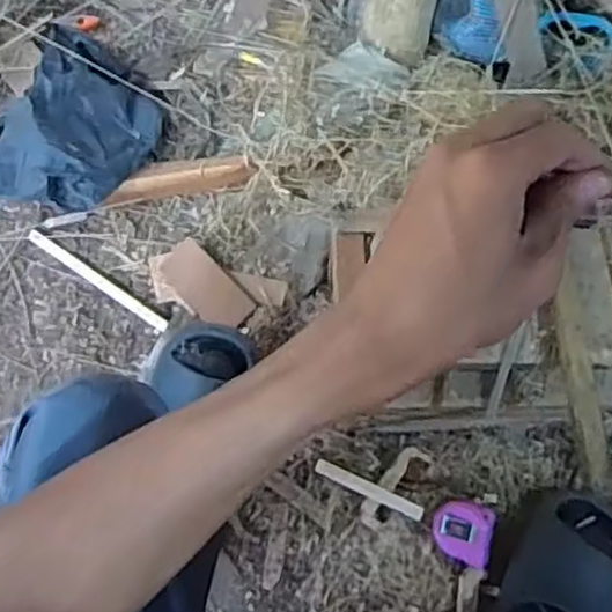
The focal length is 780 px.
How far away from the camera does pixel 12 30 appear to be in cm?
94.2

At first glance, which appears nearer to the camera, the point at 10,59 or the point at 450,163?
the point at 450,163

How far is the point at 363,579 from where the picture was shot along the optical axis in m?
0.834

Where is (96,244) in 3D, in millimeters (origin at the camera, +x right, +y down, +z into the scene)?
(-248, -73, 908)

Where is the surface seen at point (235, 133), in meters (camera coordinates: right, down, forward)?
(-0.088, -0.216, 0.961)

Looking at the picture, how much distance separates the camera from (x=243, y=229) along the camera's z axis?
0.906m

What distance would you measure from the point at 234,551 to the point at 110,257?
358 mm

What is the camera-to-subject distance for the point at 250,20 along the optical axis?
99.3 centimetres

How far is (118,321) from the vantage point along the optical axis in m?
0.892

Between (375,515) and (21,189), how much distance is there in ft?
1.743

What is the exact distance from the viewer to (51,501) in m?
0.335

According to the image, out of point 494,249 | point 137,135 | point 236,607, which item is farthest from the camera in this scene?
point 137,135

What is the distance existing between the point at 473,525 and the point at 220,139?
52.8cm

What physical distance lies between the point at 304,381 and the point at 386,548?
586mm

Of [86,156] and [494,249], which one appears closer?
[494,249]

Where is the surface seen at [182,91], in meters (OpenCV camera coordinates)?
(-0.157, -0.271, 0.964)

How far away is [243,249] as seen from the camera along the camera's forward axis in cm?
90.4

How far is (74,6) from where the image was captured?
3.260ft

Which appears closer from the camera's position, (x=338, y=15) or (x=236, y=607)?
(x=236, y=607)

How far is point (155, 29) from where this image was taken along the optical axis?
99.4 cm

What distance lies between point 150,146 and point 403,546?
53.2 cm

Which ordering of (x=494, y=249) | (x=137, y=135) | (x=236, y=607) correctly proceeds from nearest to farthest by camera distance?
(x=494, y=249) < (x=236, y=607) < (x=137, y=135)

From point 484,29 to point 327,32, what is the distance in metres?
0.198
